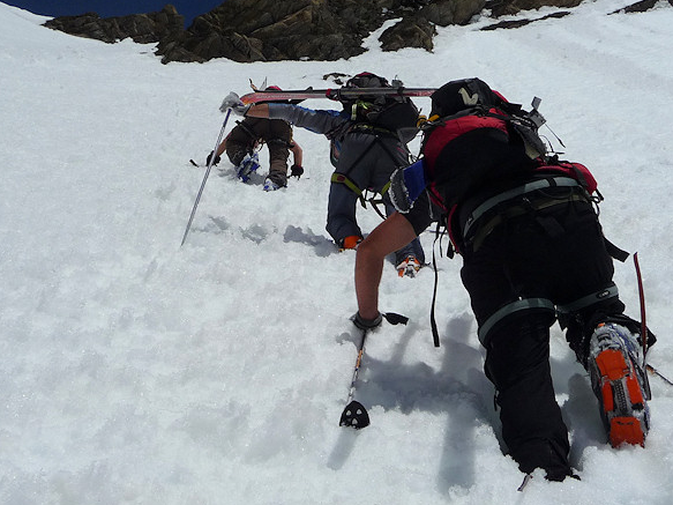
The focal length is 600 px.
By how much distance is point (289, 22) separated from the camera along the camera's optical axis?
39.9 m

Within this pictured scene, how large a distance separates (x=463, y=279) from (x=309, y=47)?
124ft

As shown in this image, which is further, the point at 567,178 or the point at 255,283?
the point at 255,283

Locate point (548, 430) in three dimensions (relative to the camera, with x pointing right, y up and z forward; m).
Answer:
(0.87, -0.73, 2.55)

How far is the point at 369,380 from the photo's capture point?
3.19 metres

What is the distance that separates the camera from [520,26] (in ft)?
118

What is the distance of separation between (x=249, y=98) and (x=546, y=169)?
11.6ft

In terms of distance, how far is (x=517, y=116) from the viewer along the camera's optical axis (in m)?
3.52

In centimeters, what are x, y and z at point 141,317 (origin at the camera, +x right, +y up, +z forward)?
(-112, -37, 341)

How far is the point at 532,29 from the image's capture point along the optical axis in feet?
97.4

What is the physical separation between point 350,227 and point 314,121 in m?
1.13

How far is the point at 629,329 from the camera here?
2.85 m

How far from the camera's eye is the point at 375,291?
3611mm

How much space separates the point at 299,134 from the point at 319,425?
9.39 meters

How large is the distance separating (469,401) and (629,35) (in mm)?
22535

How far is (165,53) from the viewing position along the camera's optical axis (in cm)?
3706

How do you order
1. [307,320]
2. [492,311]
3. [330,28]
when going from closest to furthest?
[492,311] < [307,320] < [330,28]

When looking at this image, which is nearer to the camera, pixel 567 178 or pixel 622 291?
pixel 567 178

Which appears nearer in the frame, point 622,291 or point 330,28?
point 622,291

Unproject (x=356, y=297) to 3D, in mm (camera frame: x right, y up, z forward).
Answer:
(129, -309, 4184)

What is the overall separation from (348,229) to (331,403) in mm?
2855

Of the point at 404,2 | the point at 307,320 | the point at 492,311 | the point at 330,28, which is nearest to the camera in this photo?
the point at 492,311

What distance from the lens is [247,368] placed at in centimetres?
305
